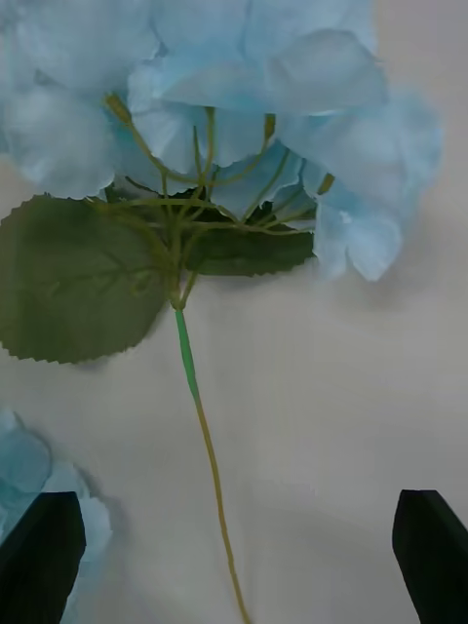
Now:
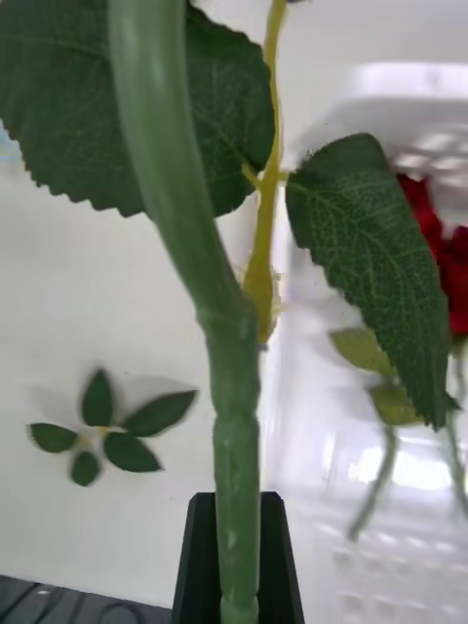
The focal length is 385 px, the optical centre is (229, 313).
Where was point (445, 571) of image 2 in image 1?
out of view
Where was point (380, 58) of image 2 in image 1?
out of view
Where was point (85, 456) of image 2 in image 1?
out of view
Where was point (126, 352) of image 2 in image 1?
out of view
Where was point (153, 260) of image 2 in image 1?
out of view
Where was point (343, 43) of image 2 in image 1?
out of view
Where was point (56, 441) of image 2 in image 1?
out of view
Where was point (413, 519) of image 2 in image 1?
out of view
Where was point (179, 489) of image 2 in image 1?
out of view
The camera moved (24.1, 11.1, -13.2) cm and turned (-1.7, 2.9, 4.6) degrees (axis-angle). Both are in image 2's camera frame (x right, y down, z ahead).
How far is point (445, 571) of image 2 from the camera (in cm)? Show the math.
In image 1: out of view, so can't triangulate
Estimated depth ≈ 32.5 cm
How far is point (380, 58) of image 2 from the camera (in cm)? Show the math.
In image 1: out of view, so can't triangulate
Estimated depth ≈ 27.1 cm
